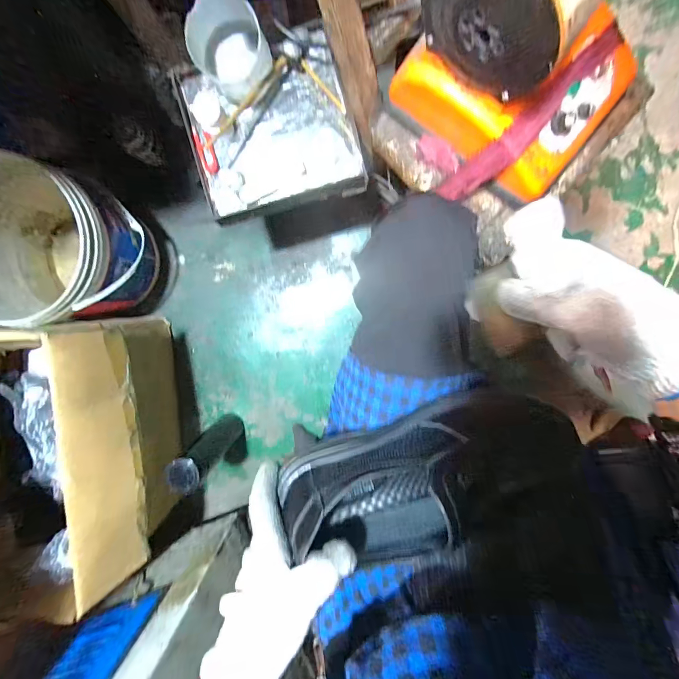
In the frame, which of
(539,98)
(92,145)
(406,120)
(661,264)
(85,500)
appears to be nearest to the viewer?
(539,98)

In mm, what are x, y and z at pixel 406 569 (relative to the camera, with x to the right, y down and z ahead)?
(57, 197, 302)

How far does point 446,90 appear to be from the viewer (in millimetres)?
382

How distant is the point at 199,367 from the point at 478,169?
66.9 cm

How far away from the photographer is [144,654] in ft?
1.482

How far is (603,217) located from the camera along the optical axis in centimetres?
75.2

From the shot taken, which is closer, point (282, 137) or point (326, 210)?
point (282, 137)

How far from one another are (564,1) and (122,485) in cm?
74.6

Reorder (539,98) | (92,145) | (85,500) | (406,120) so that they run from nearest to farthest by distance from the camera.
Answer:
(539,98) < (406,120) < (85,500) < (92,145)

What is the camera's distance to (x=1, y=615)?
564 millimetres

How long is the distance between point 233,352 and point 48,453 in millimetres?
360

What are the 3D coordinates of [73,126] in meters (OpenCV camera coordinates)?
(-0.474, -0.379, 0.629)

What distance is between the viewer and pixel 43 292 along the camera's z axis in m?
0.741

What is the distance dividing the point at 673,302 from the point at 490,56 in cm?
25.9

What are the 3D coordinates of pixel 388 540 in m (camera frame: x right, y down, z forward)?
(0.042, 0.172, 0.303)

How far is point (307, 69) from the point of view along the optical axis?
492 mm

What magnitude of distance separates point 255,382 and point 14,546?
485 mm

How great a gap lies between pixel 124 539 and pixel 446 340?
59.4cm

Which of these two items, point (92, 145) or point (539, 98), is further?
point (92, 145)

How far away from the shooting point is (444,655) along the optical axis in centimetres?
20.7

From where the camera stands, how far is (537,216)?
21.3cm

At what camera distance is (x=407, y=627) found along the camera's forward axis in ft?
0.753
